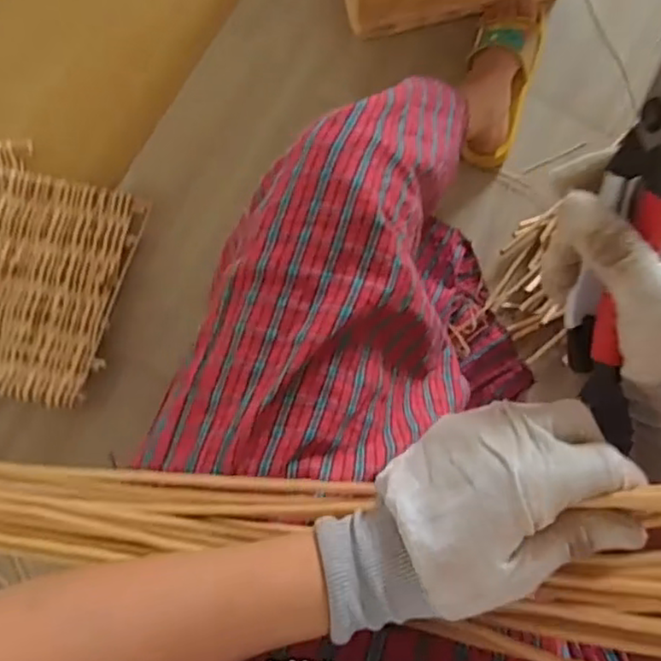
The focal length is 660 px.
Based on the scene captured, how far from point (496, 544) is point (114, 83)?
2.884ft

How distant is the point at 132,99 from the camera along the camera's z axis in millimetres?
953

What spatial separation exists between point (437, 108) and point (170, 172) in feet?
1.345

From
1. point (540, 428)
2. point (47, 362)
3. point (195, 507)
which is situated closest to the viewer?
point (540, 428)

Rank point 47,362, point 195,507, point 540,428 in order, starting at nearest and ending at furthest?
point 540,428 < point 195,507 < point 47,362

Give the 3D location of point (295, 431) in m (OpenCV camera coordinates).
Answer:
(-0.021, 0.071, 0.479)

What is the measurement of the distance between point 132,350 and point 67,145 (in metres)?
0.302

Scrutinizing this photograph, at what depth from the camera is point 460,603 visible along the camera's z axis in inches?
11.79

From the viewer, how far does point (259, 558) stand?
1.069ft

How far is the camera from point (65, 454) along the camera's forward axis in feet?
2.866

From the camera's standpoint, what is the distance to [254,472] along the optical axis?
0.470 m

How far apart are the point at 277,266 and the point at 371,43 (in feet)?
1.846

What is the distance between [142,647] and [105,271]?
0.628 meters

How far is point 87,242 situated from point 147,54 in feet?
0.945

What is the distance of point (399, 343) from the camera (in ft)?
1.747

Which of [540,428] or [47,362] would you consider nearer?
[540,428]

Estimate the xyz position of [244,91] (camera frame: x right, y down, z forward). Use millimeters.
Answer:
(-112, -333, 928)

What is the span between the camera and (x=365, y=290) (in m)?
0.486

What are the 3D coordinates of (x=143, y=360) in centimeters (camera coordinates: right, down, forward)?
(-24.2, 3.9, 91.7)

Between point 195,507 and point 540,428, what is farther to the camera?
point 195,507

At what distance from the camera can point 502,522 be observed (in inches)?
11.34

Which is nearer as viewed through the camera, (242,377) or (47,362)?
(242,377)

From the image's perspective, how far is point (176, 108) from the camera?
927 mm
